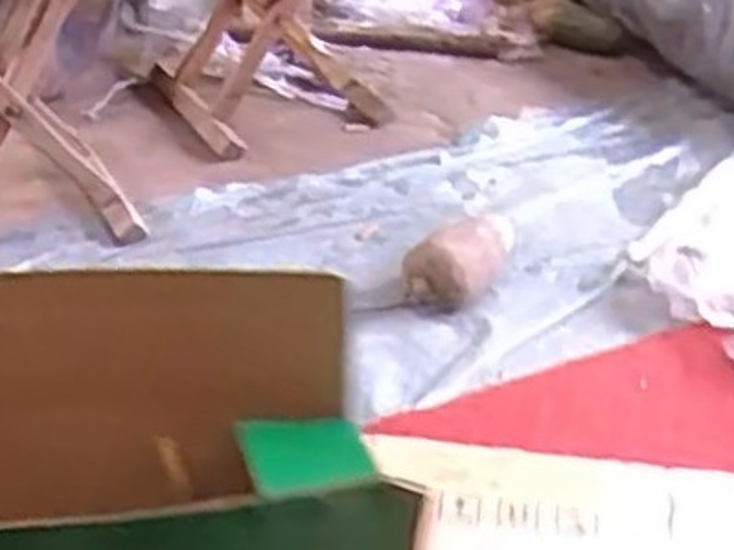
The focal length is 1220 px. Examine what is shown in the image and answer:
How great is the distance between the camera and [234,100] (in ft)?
5.780

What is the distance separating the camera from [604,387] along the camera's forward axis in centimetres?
117.6

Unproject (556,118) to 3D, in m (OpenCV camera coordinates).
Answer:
(0.267, -0.223, 1.746)

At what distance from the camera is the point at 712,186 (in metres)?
1.562

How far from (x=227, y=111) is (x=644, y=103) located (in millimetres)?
596

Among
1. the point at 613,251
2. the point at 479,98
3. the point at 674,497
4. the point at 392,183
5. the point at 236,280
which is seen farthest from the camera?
the point at 479,98

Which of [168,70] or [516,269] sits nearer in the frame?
[516,269]

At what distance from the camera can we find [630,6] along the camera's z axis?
1.942 m

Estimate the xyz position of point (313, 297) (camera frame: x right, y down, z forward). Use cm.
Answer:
(-2.9, 1.2, 66.5)

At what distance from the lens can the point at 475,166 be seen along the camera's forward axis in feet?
5.319

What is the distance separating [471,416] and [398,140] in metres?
0.704

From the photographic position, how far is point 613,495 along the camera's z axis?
1053mm

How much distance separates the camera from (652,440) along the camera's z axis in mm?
1128

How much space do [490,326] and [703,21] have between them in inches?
33.25

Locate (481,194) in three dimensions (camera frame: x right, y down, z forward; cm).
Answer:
(14.3, -10.3, 155.2)

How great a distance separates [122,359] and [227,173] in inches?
36.94

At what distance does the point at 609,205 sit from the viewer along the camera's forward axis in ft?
5.113

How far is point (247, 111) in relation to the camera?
1.765 m

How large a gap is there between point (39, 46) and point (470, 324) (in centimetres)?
59.1

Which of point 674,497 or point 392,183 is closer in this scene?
point 674,497

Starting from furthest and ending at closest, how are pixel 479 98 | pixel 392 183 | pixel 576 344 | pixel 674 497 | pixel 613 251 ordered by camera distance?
pixel 479 98 → pixel 392 183 → pixel 613 251 → pixel 576 344 → pixel 674 497

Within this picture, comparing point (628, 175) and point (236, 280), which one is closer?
point (236, 280)

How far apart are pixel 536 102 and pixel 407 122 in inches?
7.47
